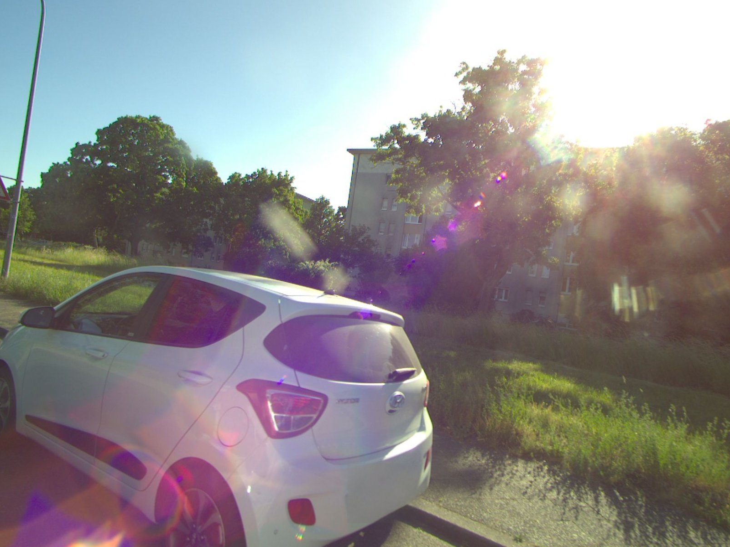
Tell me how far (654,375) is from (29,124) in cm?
1796

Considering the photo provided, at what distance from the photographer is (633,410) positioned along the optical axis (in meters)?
6.82

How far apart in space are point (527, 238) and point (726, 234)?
40.3 ft

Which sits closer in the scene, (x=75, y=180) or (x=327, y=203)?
(x=75, y=180)

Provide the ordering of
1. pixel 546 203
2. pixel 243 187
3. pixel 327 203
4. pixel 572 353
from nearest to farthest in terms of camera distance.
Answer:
1. pixel 572 353
2. pixel 546 203
3. pixel 243 187
4. pixel 327 203

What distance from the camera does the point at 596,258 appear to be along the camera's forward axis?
27.0 meters

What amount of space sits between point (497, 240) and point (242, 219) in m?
39.9

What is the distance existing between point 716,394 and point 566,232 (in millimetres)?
33952

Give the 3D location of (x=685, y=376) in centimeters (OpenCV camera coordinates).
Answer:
(774, 240, 1040)

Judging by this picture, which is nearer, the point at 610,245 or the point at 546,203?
the point at 546,203

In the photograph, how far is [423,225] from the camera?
4788 centimetres

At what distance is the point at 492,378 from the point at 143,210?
167ft

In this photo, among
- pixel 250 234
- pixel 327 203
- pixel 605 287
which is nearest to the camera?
pixel 605 287

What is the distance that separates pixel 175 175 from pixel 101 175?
827 cm

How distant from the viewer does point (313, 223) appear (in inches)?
2715

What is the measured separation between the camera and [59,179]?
49.1m

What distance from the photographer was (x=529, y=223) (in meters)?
17.1

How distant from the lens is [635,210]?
22.1 m

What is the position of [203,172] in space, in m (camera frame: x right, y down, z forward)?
(-19.94, -12.08, 57.23)

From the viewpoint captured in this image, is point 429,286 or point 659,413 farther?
point 429,286

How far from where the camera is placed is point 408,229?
48815mm

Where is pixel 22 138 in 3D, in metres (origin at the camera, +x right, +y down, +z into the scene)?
(-9.46, -3.60, 13.10)

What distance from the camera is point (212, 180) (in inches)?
2266
